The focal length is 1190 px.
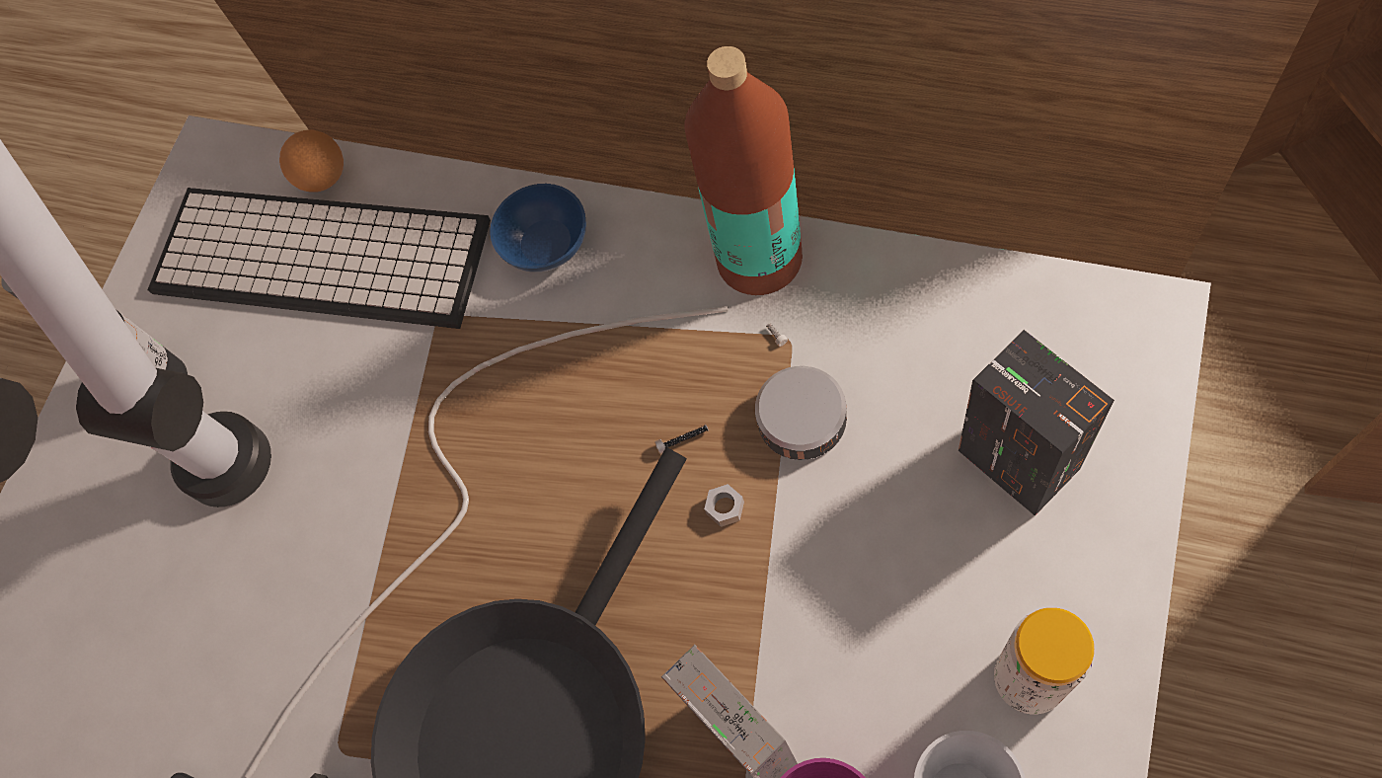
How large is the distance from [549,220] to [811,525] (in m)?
0.434

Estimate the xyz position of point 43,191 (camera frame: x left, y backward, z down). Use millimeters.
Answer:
(1294, -2375, -396)

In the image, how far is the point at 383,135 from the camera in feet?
5.269

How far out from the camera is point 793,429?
3.593 ft

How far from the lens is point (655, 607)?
108.3 cm

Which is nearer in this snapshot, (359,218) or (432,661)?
(432,661)

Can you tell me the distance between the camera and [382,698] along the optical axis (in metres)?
1.039

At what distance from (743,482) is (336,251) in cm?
50.9

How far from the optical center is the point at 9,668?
1147 mm

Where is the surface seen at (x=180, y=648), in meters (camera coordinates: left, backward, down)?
(0.487, -1.131, 0.247)

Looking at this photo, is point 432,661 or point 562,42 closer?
point 432,661

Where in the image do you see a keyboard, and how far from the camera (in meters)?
(322, 257), 1.263 meters

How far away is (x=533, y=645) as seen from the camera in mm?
1081

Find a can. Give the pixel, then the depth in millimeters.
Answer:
(801, 413), 1101 millimeters

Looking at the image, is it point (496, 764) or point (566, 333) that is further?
point (566, 333)

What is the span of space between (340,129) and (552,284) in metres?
0.572

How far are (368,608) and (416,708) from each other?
0.111 metres

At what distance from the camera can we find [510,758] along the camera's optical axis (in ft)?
3.426

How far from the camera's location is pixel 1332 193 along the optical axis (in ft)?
6.509
